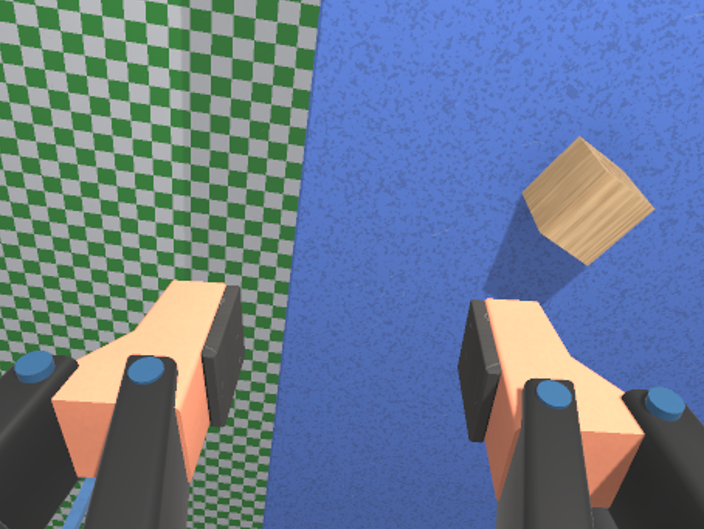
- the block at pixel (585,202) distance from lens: 32.6 centimeters
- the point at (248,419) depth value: 177.2 centimeters
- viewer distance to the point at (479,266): 41.7 centimeters
